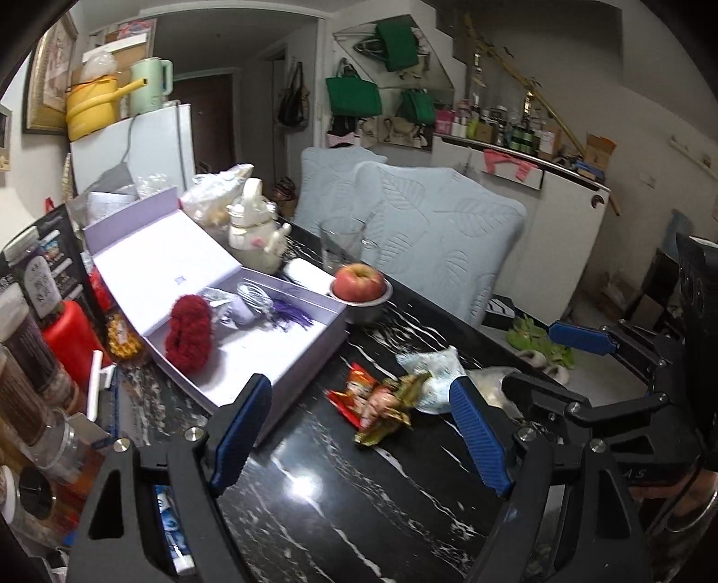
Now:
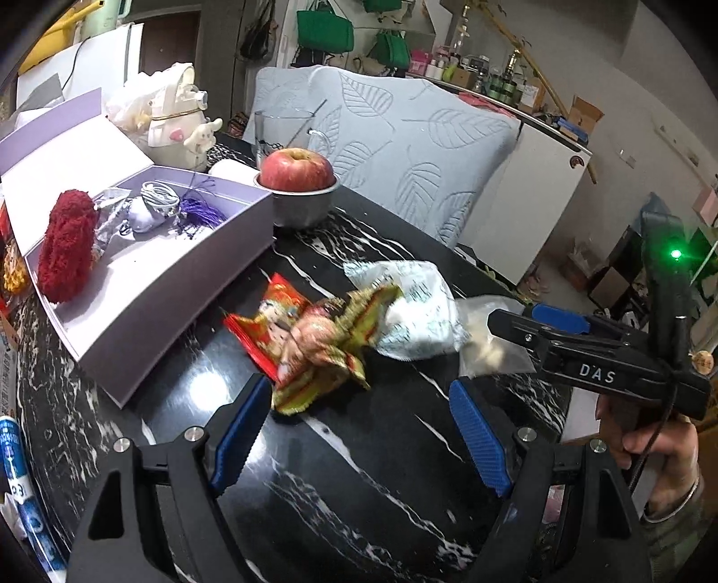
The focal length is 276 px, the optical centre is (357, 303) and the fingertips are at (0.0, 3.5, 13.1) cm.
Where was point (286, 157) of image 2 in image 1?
[351, 275]
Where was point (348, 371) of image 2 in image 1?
[401, 421]
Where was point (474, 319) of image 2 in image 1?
[482, 385]
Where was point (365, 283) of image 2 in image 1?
[410, 368]
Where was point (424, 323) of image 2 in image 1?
[446, 391]
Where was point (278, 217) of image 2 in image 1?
[349, 317]
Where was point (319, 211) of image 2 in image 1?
[377, 310]
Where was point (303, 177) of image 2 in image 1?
[366, 293]
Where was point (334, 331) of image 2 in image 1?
[394, 400]
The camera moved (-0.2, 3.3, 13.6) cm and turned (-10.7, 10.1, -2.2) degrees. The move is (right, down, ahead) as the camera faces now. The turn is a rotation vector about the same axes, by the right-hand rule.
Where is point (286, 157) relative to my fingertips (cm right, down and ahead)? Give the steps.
Same point in image 1: (351, 275)
Lens distortion: too large to triangulate
Depth by eye ≈ 24.6 cm
Right of the camera ≈ -7.3 cm
Down from the camera ≈ -14.8 cm
Offset = (right, down, depth) - fingertips = (-7.3, -14.8, 24.6) - (0.0, 3.5, 13.1) = (-7.3, -18.3, 11.5) cm
Is that point where the fingertips would close? no
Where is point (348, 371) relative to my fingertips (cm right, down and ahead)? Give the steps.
Same point in image 1: (401, 421)
Lens distortion: small
With the camera's turn undone = (401, 421) rotated by (10.7, -10.1, 2.2) degrees = (347, 364)
Shift in y = 364 - 371 = -7 px, too small to triangulate
Depth by eye ≈ 13.5 cm
Right of the camera = (x - centre x) · depth / focal length = (348 - 357) · 13.5 / 276 = -0.4 cm
Down from the camera = (y - centre y) · depth / focal length = (371 - 303) · 13.5 / 276 = 3.3 cm
Offset = (right, down, depth) - fingertips = (-0.4, 3.3, 13.5) - (0.0, 3.5, 13.1) = (-0.4, -0.2, 0.4) cm
Is that point where the fingertips would close? yes
